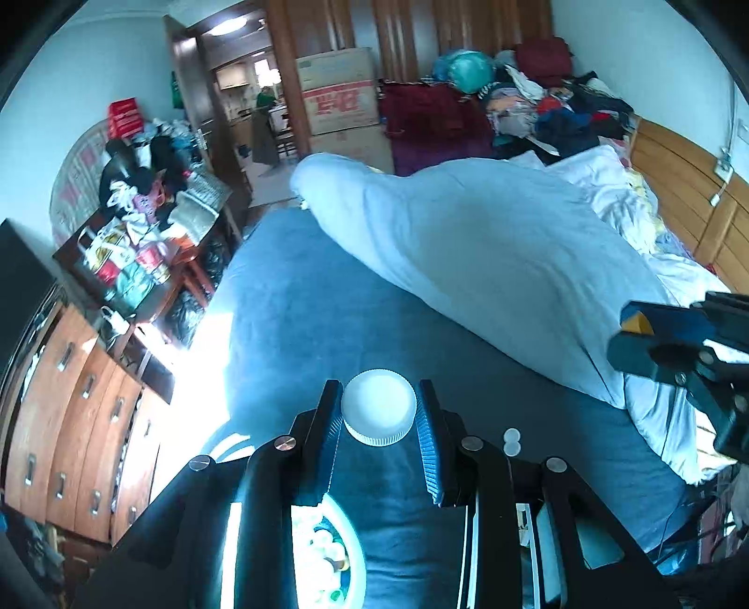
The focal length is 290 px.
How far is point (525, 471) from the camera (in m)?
0.063
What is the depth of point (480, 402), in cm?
54.2
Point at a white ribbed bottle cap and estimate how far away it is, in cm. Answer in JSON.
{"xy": [378, 404], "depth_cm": 11.5}
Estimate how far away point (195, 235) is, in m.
1.333
